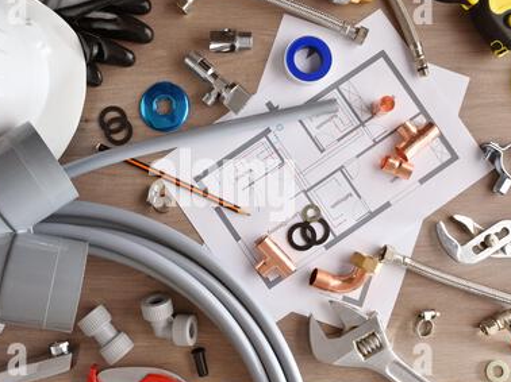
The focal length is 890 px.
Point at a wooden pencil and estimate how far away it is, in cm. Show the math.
Position in the image: (180, 182)
Endpoints: (96, 146), (248, 213)
Size in pixels = √((248 − 96)² + (213 − 146)²) = 166 px
Actual size ≈ 17.7 cm
Depth = focal length × actual size / size in pixels = 890 × 17.7 / 166 = 94.9 cm
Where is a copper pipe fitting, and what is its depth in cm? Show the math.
Position in the image: (349, 278)
Endpoints: (311, 285), (380, 263)
Size in pixels = √((380 − 311)² + (285 − 263)²) = 72 px
Actual size ≈ 7.6 cm
Depth = focal length × actual size / size in pixels = 890 × 7.6 / 72 = 93.9 cm
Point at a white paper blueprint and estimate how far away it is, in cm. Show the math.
Position in the image: (331, 169)
Endpoints: (223, 261), (445, 72)
Size in pixels = √((445 − 223)² + (261 − 72)²) = 292 px
Actual size ≈ 31.3 cm
Depth = focal length × actual size / size in pixels = 890 × 31.3 / 292 = 95.4 cm
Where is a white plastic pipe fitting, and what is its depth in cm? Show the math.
Position in the image: (106, 335)
Endpoints: (89, 312), (122, 357)
Size in pixels = √((122 − 89)² + (357 − 312)²) = 56 px
Actual size ≈ 5.8 cm
Depth = focal length × actual size / size in pixels = 890 × 5.8 / 56 = 92.2 cm
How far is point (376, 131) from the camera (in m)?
0.959
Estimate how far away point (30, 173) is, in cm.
81.4
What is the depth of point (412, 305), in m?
0.952
